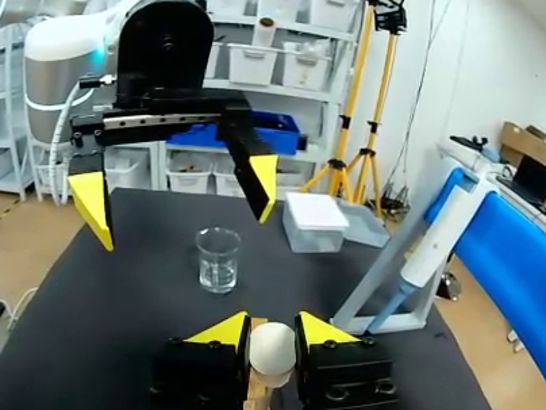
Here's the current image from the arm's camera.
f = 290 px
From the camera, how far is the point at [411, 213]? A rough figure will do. Approximately 29 cm.
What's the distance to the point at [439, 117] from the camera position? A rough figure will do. Roughly 230 cm.
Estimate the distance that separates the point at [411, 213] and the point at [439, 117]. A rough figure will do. 262 cm or so.
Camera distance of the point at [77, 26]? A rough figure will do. The camera is 22 cm from the point at [77, 26].
